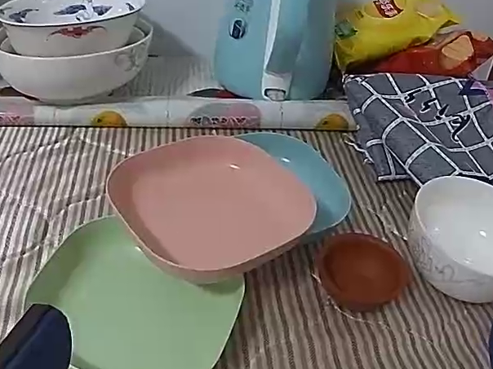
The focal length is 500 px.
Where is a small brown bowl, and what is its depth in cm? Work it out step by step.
Pixel: (360, 270)
Edges: (328, 239), (390, 301)
Size in the image = √((390 − 328)² + (301 − 239)²) = 88 px
Physical size ≈ 7.0 cm
Depth = focal length × physical size ÷ size in the image = 500 × 7.0 ÷ 88 = 39.8 cm
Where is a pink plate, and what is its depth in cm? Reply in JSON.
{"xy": [210, 208], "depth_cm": 39.5}
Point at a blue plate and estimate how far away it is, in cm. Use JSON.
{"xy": [300, 156], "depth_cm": 49.2}
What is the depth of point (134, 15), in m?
0.515
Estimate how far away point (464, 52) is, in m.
0.578
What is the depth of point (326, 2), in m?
0.557
